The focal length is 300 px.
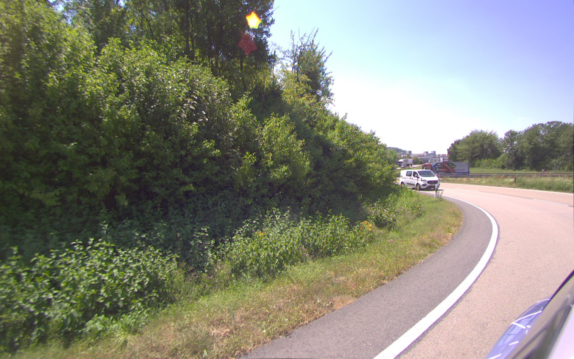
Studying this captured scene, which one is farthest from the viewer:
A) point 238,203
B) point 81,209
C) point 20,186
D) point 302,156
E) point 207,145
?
point 302,156

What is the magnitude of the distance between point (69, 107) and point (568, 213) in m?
16.3

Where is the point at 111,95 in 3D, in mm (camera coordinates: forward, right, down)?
(5251, -3046, -1365)

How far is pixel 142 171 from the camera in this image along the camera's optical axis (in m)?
5.70

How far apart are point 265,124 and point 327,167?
11.0 ft

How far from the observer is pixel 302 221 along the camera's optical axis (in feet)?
25.1

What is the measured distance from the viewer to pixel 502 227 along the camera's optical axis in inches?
355

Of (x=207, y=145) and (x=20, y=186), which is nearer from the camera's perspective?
(x=20, y=186)

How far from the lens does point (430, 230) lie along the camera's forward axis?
27.5 feet

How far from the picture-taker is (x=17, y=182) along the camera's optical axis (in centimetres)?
551

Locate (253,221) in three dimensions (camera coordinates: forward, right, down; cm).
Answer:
(741, -75, 109)

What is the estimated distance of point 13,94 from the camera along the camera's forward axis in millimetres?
4768

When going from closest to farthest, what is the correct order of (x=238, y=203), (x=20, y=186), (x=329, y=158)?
(x=20, y=186) → (x=238, y=203) → (x=329, y=158)

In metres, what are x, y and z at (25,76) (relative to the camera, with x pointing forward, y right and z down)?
(4.75, -4.12, -1.53)

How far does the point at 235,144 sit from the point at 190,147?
2.07 metres

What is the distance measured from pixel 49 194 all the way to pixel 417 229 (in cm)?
864

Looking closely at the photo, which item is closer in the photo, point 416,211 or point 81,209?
point 81,209

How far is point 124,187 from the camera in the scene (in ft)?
20.2

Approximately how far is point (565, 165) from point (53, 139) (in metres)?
107

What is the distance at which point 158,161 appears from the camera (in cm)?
616

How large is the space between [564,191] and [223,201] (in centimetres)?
2623

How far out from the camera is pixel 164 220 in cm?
591

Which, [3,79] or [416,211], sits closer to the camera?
[3,79]
